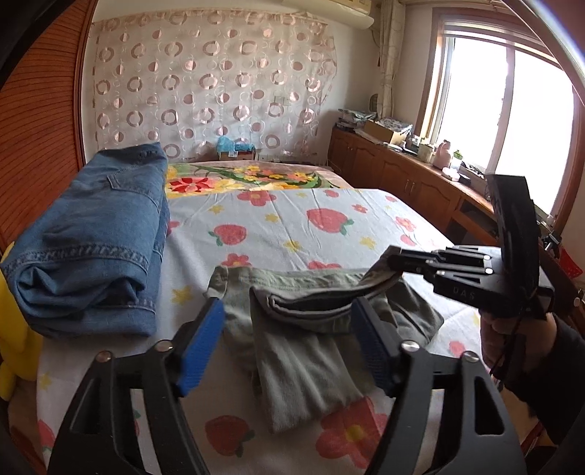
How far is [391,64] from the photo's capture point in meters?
1.32

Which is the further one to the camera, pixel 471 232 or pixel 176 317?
pixel 471 232

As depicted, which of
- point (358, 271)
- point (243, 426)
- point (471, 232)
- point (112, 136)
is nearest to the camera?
point (243, 426)

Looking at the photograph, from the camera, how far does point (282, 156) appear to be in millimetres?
1906

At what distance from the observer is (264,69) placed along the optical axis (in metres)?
1.39

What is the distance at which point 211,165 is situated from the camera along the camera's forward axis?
1150 mm

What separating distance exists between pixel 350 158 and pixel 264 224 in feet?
5.69

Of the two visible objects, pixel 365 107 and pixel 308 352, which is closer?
pixel 308 352

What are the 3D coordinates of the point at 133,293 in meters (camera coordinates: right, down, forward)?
(-0.110, 0.035, 0.133)

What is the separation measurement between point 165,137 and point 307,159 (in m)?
1.27

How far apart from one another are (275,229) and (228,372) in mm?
197

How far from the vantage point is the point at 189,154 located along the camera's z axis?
5.330 ft

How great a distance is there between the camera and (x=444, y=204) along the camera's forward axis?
1.05m

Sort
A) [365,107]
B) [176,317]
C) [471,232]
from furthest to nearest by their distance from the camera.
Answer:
[365,107] → [471,232] → [176,317]

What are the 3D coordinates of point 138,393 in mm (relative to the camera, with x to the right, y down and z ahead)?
(-109, 108, 112)

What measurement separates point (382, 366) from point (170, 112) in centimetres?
191.8

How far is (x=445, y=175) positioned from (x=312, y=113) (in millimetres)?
1243

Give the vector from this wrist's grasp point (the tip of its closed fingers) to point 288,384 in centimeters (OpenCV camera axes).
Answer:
(0.2, 5.5, -0.4)

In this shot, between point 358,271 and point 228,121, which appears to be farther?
point 228,121

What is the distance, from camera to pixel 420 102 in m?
1.32

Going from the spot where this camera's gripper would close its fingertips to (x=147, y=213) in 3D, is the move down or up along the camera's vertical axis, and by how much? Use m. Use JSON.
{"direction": "up", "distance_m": 0.063}

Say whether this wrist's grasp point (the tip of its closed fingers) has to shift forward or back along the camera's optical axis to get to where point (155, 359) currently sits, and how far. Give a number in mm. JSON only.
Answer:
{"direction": "back", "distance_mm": 68}

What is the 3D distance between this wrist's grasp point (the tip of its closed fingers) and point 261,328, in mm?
36

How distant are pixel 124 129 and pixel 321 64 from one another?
1.72 metres

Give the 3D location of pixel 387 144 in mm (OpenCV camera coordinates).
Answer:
(741, -750, 1430)

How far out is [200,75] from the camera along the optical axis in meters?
1.26

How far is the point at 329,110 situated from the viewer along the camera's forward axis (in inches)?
69.66
